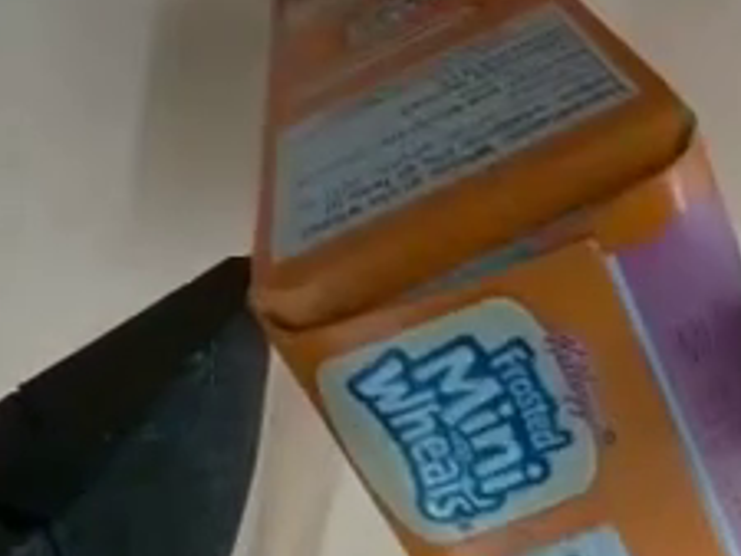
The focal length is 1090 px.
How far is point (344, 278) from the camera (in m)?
0.09
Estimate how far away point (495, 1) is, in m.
0.14
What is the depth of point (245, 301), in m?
0.10
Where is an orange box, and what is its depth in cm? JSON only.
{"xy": [502, 291], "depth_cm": 9.1}
